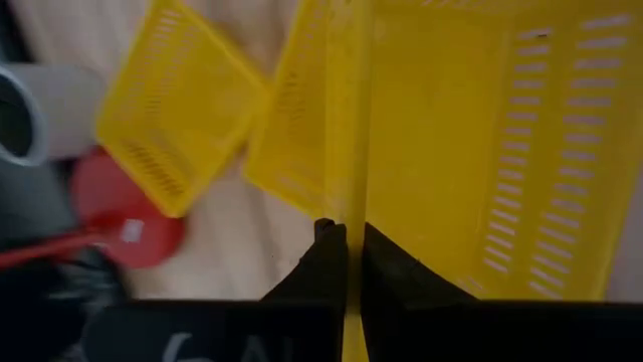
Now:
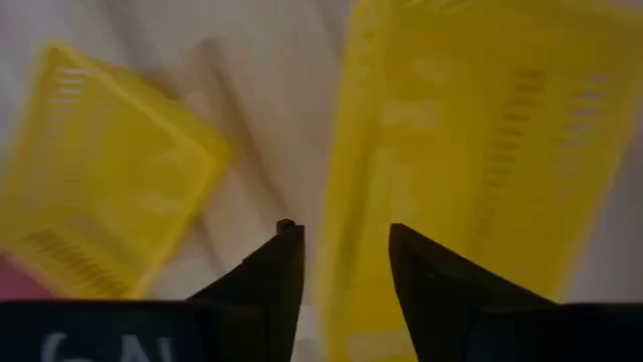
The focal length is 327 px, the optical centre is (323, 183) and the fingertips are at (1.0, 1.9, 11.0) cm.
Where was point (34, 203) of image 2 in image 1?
[126, 115]
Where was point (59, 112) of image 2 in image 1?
[157, 44]
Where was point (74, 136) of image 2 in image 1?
[162, 65]
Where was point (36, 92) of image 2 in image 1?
[145, 25]
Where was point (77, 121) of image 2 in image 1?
[166, 53]
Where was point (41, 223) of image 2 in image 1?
[128, 132]
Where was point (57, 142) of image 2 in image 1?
[150, 68]
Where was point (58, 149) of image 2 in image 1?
[150, 74]
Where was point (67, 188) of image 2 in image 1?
[149, 108]
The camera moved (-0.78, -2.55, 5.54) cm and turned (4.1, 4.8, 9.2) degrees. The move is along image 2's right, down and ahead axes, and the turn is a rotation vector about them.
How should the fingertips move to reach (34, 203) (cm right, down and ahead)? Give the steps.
Same point in image 1: (126, 115)
Lens distortion: small
With the camera's turn undone = (126, 115) rotated by (-4.1, -4.8, -9.2) degrees = (82, 172)
Disparity in x = 82 − 34 = 48 px
Pixels from centre = 82 − 323 = -241 px
Depth = (focal length × move right − pixels from centre × move ahead) ÷ disparity = (327 × (-0.78) − (-241) × 5.54) ÷ 48 = (-255.06 − (-1335.14)) ÷ 48 = 1080.08 ÷ 48 = 22.5 cm
Right of the camera ≈ -20.2 cm
Down from the camera ≈ 1.4 cm
From the fingertips = (right, down, depth) − fingertips = (-20.2, 1.4, 22.5) − (1.0, 1.9, 11.0) = (-21.2, -0.5, 11.5) cm
Between the fingers? no
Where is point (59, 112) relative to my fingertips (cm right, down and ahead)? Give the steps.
Same point in image 1: (157, 44)
Lens distortion: small
With the camera's turn undone = (157, 44) rotated by (-4.1, -4.8, -9.2) degrees = (107, 95)
Disparity in x = 107 − 59 = 48 px
Pixels from centre = 107 − 323 = -216 px
Depth = (focal length × move right − pixels from centre × move ahead) ÷ disparity = (327 × (-0.78) − (-216) × 5.54) ÷ 48 = (-255.06 − (-1196.64)) ÷ 48 = 941.58 ÷ 48 = 19.6 cm
Right of the camera ≈ -16.1 cm
Down from the camera ≈ -4.4 cm
From the fingertips = (right, down, depth) − fingertips = (-16.1, -4.4, 19.6) − (1.0, 1.9, 11.0) = (-17.1, -6.3, 8.6) cm
Between the fingers? no
